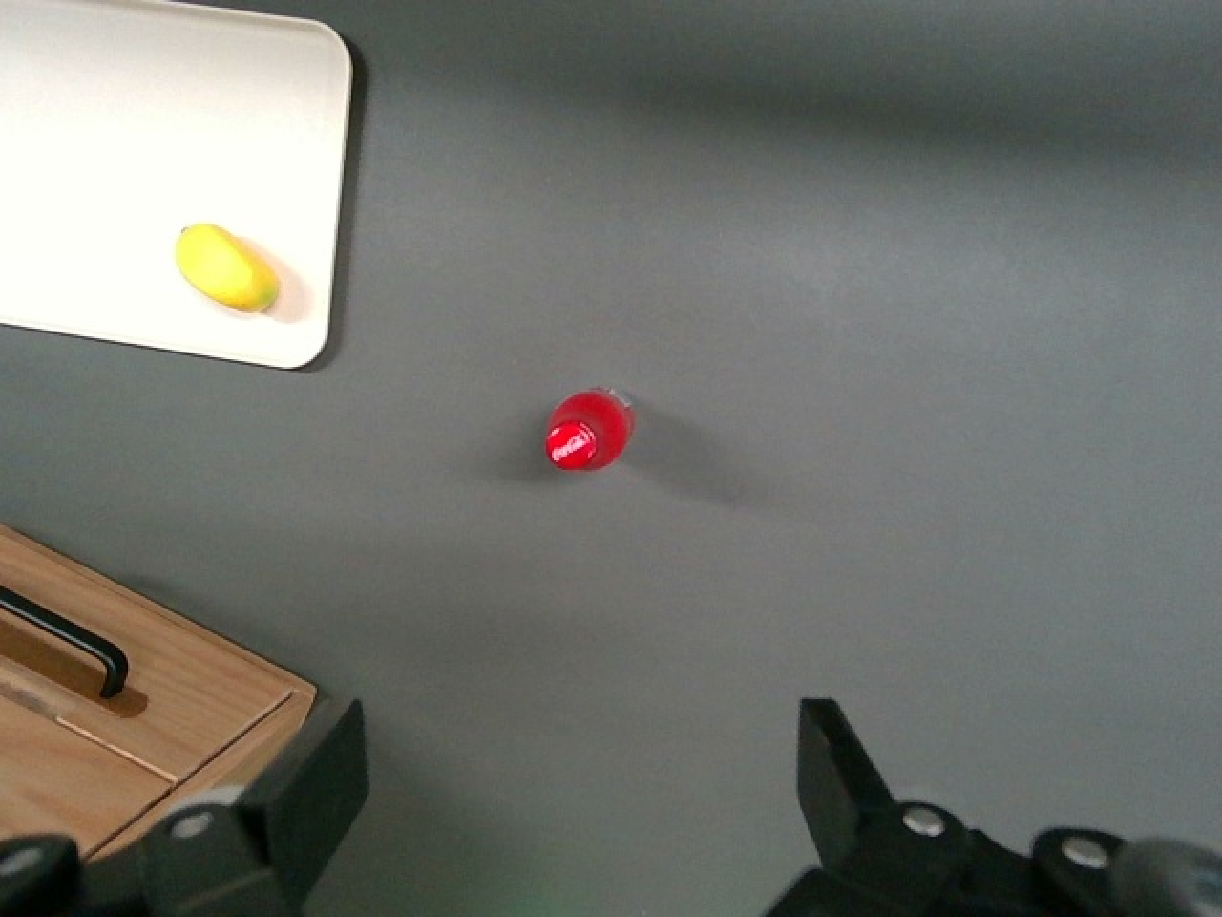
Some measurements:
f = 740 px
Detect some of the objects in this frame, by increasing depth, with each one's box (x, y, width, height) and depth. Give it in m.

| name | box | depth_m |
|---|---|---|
| red coca-cola bottle | [546, 388, 90, 84] | 0.420 |
| wooden drawer cabinet | [0, 527, 315, 329] | 0.530 |
| yellow mango | [176, 224, 103, 87] | 0.542 |
| white tray | [0, 0, 351, 369] | 0.581 |

